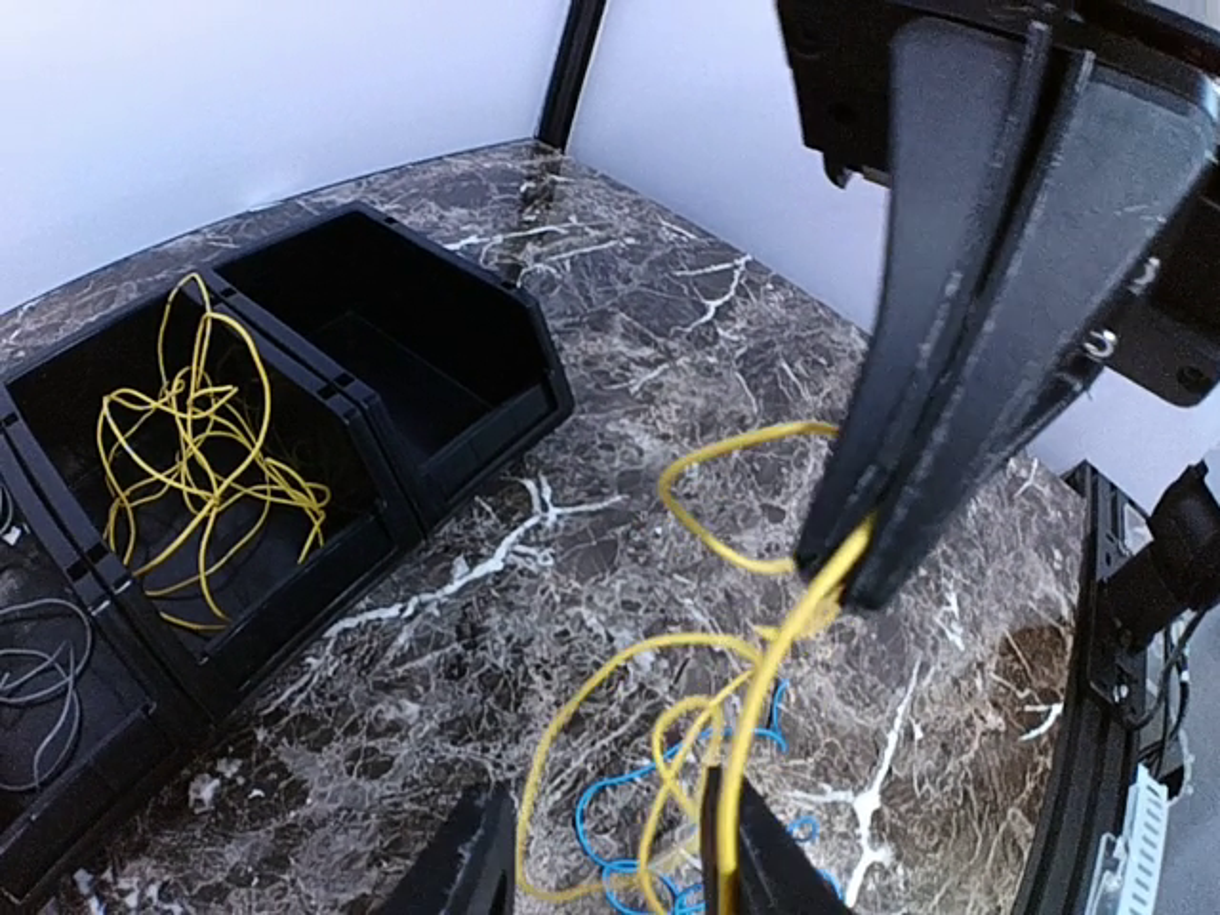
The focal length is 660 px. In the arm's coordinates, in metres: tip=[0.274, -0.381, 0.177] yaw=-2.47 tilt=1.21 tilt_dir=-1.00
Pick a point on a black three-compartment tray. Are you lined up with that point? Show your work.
Black three-compartment tray: pixel (412, 363)
Spot straight below the gripper: (492, 903)
Gap right in the picture ≈ -0.076 m
Gap up in the picture ≈ 0.288 m
Picture right, in the arm's axes = (cos(yaw), sin(yaw)) = (cos(-2.47), sin(-2.47)) = (-0.783, -0.622)
Picture up, in the arm's axes = (-sin(yaw), cos(yaw)) = (0.622, -0.783)
Move = gap right × picture right + gap up × picture up = -0.076 × (-0.783, -0.622) + 0.288 × (0.622, -0.783) = (0.239, -0.178) m
Goal = tip + move = (0.274, -0.381) + (0.239, -0.178) = (0.513, -0.559) m
Distance to move = √(0.239² + (-0.178)²) = 0.298 m
Lined up (within 0.02 m)? 0.298 ≥ 0.02, so no
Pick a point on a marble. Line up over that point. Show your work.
Marble: pixel (921, 710)
Spot straight below the gripper: (492, 903)
Gap right in the picture ≈ 0.223 m
Gap up in the picture ≈ 0.094 m
Picture right, in the arm's axes = (cos(yaw), sin(yaw)) = (cos(-2.47), sin(-2.47)) = (-0.783, -0.622)
Picture up, in the arm's axes = (-sin(yaw), cos(yaw)) = (0.622, -0.783)
Move = gap right × picture right + gap up × picture up = 0.223 × (-0.783, -0.622) + 0.094 × (0.622, -0.783) = (-0.116, -0.212) m
Goal = tip + move = (0.274, -0.381) + (-0.116, -0.212) = (0.158, -0.593) m
Distance to move = √((-0.116)² + (-0.212)²) = 0.242 m
Lined up to begin with (within 0.02 m)? 0.242 ≥ 0.02, so no
